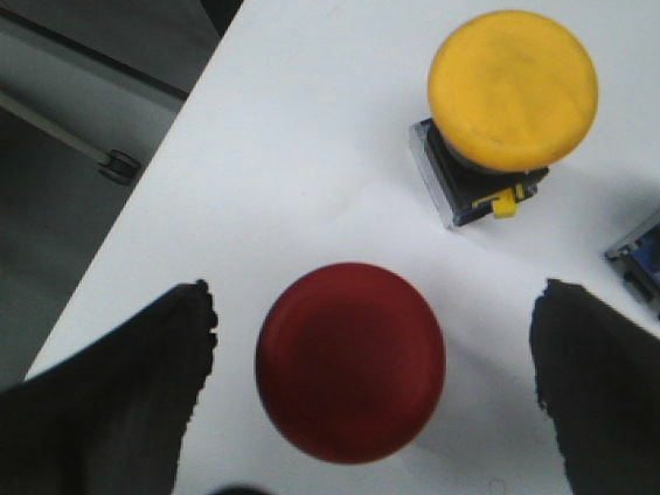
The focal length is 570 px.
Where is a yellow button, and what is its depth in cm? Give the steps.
Location: (512, 79)
Endpoints: (428, 91), (597, 91)
Size in the image = 597 - 428 = 169 px
Actual size: about 3.8 cm
Distance from the camera = focal length * actual size / size in the image = 570 * 3.8 / 169 = 12.8 cm
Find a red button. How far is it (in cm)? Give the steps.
Location: (348, 365)
Endpoints: (350, 263), (350, 462)
Size in the image = 462 - 263 = 199 px
Actual size: about 3.8 cm
Distance from the camera = focal length * actual size / size in the image = 570 * 3.8 / 199 = 10.9 cm
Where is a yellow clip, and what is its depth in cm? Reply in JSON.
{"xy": [505, 202], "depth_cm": 16.2}
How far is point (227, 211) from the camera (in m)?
0.199
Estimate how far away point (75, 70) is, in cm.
102.7
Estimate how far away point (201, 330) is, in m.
0.111
